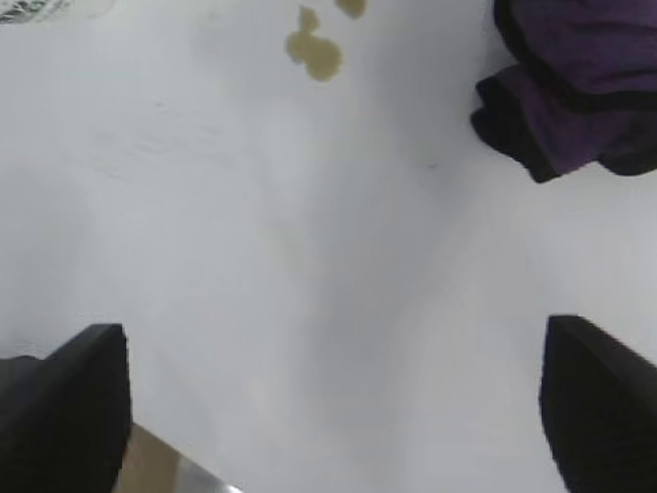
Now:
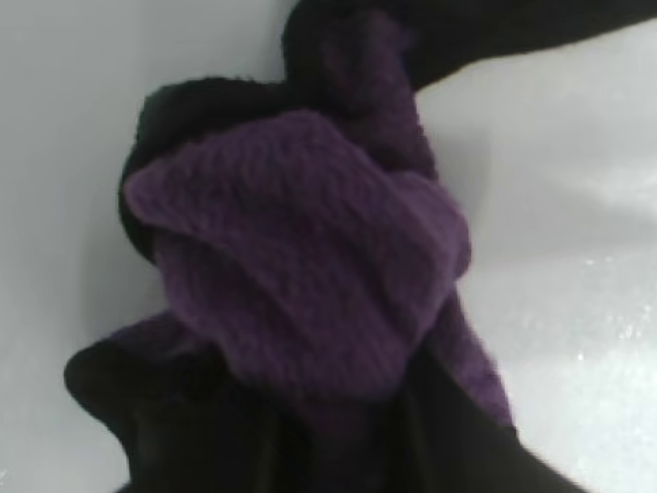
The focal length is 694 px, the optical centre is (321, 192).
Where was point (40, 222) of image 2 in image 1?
[485, 28]
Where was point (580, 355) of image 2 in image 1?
out of view
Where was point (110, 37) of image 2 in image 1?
out of view
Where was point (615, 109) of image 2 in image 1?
out of view
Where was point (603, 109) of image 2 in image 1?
out of view
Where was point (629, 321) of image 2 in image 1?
out of view
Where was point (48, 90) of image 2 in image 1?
out of view
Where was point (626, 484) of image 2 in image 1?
out of view
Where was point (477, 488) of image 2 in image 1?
on the gripper
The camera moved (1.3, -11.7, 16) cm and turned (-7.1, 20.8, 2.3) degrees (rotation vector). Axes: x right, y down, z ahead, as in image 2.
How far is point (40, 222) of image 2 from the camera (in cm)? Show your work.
Same point in image 1: (485, 28)
Lens distortion: small
Without the rotation = (485, 28) rotated by (7.1, -20.8, -2.3) degrees = (222, -65)
Disparity in y = -65 − 222 = -287 px
Pixels from centre = -65 − 192 = -257 px
Depth = (focal length × move down − pixels from centre × move ahead) ÷ disparity = (694 × (-11.7) − (-257) × 16) ÷ (-287) = (-8119.8 − (-4112)) ÷ (-287) = -4007.8 ÷ (-287) = 14.0 cm
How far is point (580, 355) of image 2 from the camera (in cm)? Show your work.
Same point in image 1: out of view, so can't triangulate
Depth by eye ≈ 12.8 cm
